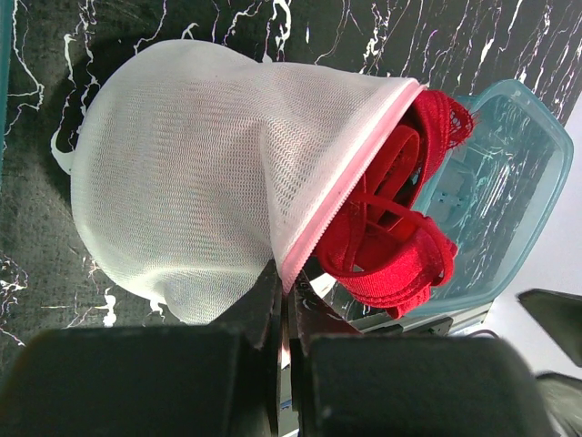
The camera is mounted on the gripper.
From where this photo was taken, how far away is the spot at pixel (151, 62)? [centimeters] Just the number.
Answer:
17.4
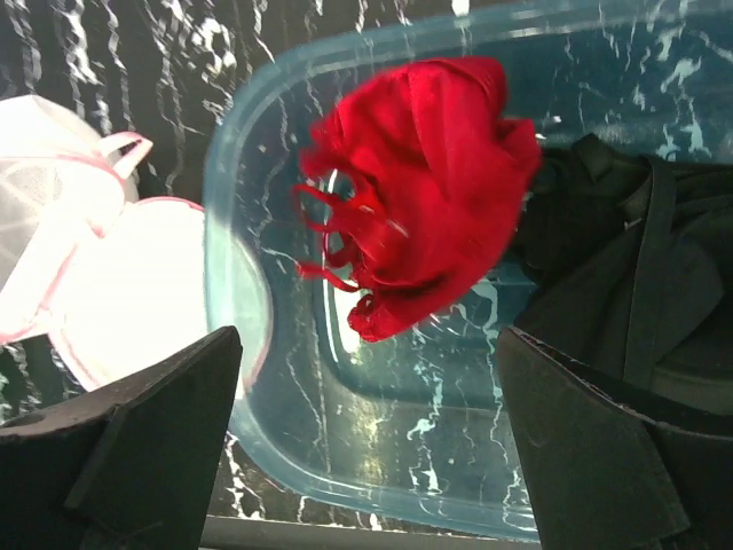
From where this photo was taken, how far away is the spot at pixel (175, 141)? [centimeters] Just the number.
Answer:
35.5
